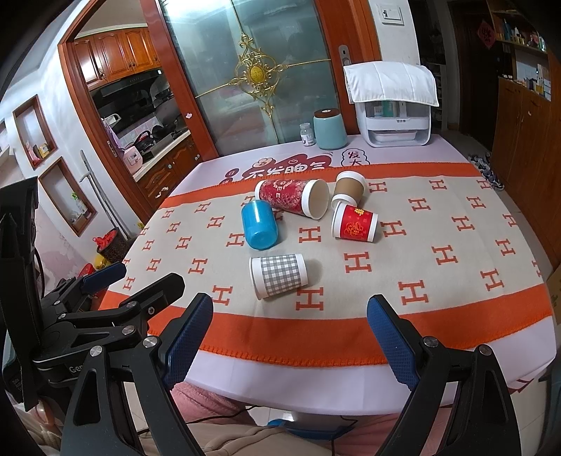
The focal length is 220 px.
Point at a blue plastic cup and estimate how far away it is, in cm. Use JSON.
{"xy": [258, 225], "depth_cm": 42.9}
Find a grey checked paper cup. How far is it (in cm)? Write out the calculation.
Location: (278, 275)
Edge pixels: (251, 279), (306, 271)
Apparent size = √((306 − 251)² + (279 − 271)²) = 56 px
Actual size ≈ 8.7 cm
Distance = focal length × actual size / apparent size = 220 × 8.7 / 56 = 34.2 cm
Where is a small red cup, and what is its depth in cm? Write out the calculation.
Location: (354, 222)
Edge pixels: (351, 240), (357, 208)
Apparent size = √((357 − 351)² + (240 − 208)²) = 33 px
Actual size ≈ 5.9 cm
Distance = focal length × actual size / apparent size = 220 × 5.9 / 33 = 39.3 cm
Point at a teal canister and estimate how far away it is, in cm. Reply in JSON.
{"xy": [329, 129], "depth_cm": 65.6}
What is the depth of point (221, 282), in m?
0.420
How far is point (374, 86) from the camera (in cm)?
48.6
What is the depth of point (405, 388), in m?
0.211
